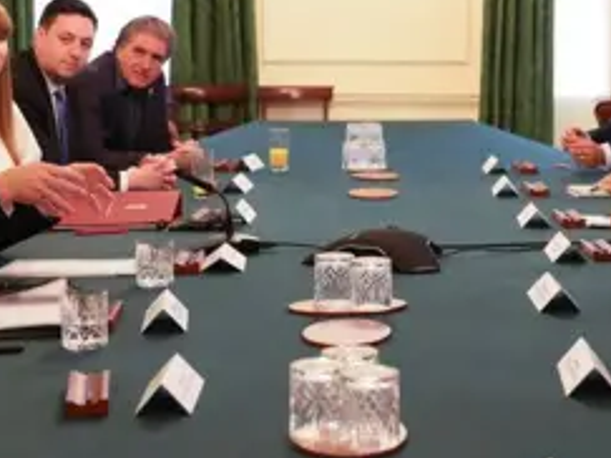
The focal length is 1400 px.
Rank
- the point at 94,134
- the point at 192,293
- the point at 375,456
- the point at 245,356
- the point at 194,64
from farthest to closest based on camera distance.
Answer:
the point at 194,64 → the point at 94,134 → the point at 192,293 → the point at 245,356 → the point at 375,456

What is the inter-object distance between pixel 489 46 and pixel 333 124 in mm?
1423

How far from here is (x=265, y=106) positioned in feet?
27.6

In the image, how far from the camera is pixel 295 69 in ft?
27.6

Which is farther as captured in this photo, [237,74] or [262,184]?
[237,74]

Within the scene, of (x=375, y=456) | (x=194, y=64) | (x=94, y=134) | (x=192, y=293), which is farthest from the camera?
(x=194, y=64)

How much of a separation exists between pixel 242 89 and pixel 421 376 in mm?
6128

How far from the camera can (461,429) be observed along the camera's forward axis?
1781mm

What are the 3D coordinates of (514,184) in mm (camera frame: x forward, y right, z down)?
(4543, 681, -143)

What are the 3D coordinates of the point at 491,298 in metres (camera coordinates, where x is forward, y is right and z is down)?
(2.64, 0.35, 0.13)

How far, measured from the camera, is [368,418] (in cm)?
169

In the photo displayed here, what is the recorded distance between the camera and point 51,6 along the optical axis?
529cm

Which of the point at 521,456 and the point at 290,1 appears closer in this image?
the point at 521,456

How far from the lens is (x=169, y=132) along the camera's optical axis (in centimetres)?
615

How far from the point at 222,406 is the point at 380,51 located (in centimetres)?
664

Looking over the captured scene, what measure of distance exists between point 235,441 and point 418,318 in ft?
2.54

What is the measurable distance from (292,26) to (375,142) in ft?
10.9

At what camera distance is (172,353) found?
86.8 inches

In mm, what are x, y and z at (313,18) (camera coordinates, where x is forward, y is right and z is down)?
(8370, 46, -1255)

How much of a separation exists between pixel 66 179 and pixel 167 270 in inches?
14.8

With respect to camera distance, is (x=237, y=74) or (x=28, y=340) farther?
(x=237, y=74)

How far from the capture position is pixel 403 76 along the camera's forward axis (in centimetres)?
841

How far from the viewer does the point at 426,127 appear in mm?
7020
